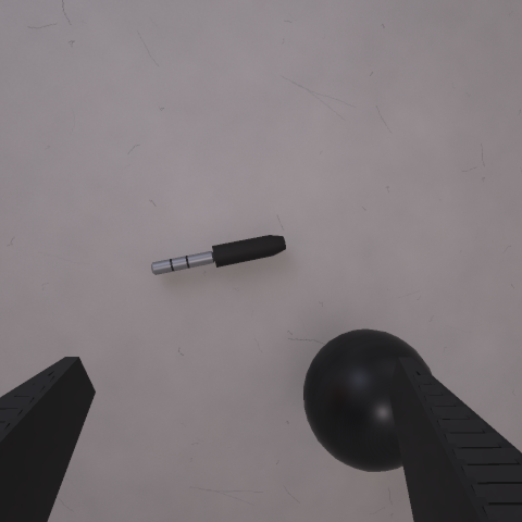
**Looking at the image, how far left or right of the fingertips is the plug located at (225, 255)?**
left 1.6 cm

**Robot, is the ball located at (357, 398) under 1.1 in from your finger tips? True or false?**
false

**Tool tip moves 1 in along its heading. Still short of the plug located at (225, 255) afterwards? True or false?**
true

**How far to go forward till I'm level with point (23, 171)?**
8.1 cm

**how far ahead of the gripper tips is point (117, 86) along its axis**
10.6 cm

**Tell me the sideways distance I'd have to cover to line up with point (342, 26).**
right 4.5 cm

